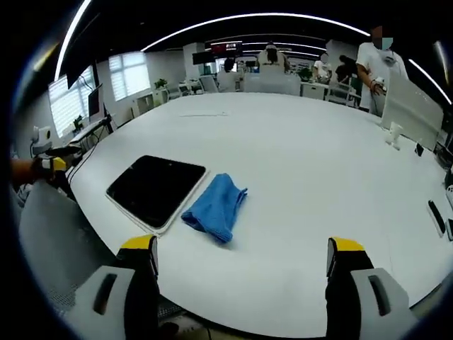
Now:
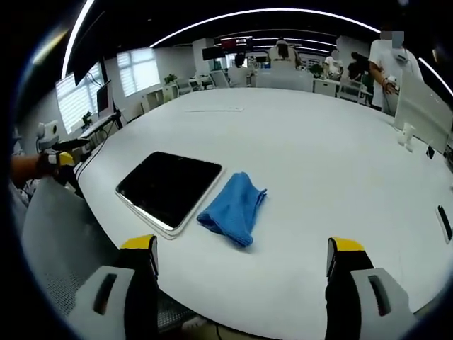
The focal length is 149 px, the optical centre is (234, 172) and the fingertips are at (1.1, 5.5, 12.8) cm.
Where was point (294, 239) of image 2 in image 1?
[275, 236]
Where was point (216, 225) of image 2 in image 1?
[199, 223]
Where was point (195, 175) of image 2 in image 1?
[181, 176]
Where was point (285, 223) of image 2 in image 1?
[266, 221]
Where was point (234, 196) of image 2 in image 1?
[216, 195]
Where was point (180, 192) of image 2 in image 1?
[167, 193]
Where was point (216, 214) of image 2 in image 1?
[198, 212]
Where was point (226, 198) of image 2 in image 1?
[208, 198]
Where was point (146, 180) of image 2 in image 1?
[135, 183]
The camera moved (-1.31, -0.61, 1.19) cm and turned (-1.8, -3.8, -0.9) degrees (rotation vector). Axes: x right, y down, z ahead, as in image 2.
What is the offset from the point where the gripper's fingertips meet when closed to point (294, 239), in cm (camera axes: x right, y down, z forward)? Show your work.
Match in image 1: (275, 236)
Lens distortion: too large to triangulate
Estimated depth ≈ 16.9 cm
Right of the camera ≈ 7.7 cm
Down from the camera ≈ 8.7 cm
From the fingertips = (right, down, depth) − fingertips = (7.7, 8.7, 16.9) − (1.1, 5.5, 12.8) = (6.6, 3.2, 4.1) cm
Between the fingers? no
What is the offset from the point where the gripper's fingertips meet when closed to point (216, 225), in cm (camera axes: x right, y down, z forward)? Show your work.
Match in image 1: (199, 223)
Lens distortion: small
Corrected for the turn = (199, 223) rotated by (1.8, 3.8, 0.9) degrees = (209, 217)
Shift in y = 217 − 225 = -8 px, too small to triangulate
Estimated depth ≈ 19.0 cm
Right of the camera ≈ -2.3 cm
Down from the camera ≈ 7.1 cm
From the fingertips = (right, down, depth) − fingertips = (-2.3, 7.1, 19.0) − (1.1, 5.5, 12.8) = (-3.4, 1.6, 6.2) cm
Between the fingers? no
